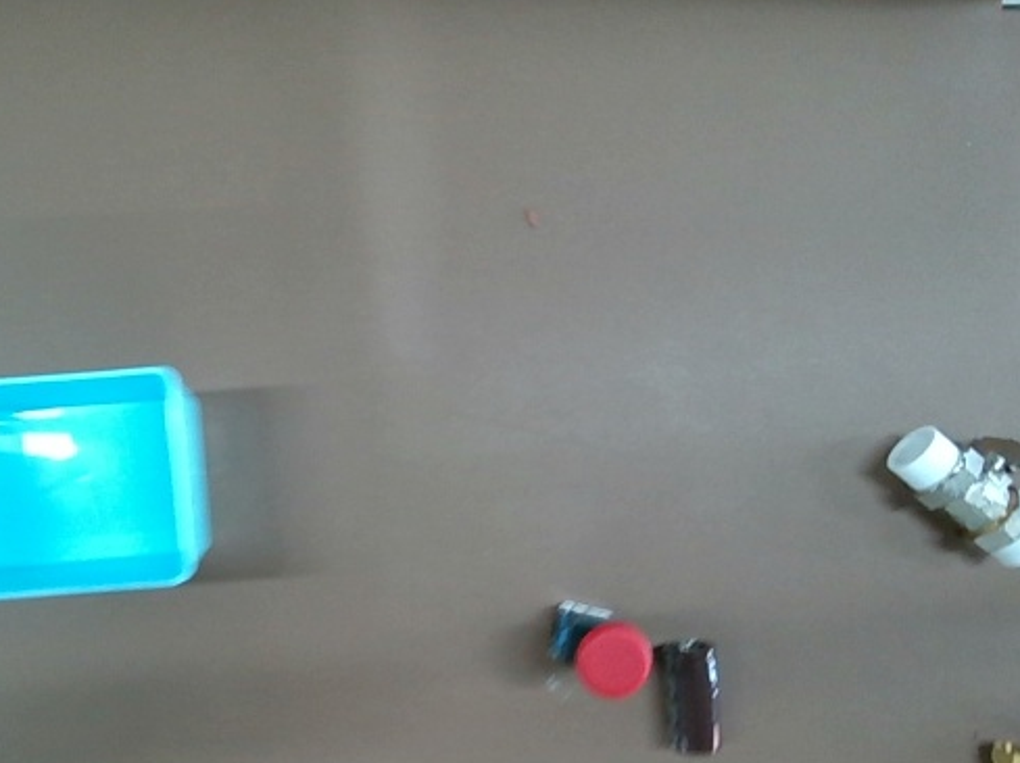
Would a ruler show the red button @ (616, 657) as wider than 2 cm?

yes

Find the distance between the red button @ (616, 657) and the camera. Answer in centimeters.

I'd say 41 cm.

